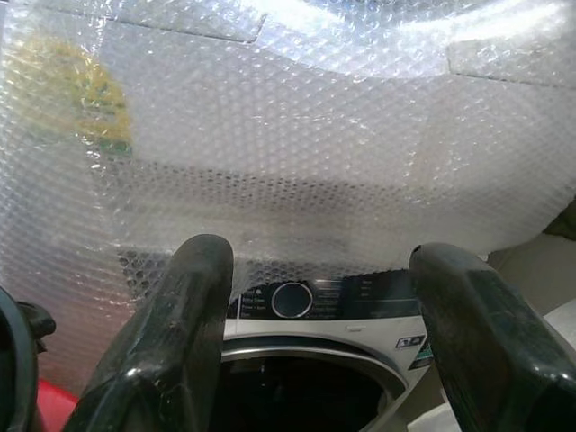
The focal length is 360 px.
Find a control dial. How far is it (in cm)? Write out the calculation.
Pixel: (290, 301)
Endpoints: (271, 300), (312, 300)
Apparent span = 312 − 271 = 41 px
True span ≈ 5.3 cm
Depth = focal length × true span / apparent span = 360 × 5.3 / 41 = 46.5 cm
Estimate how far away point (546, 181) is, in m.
0.358
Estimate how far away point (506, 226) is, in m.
0.410
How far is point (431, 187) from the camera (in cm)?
33.5
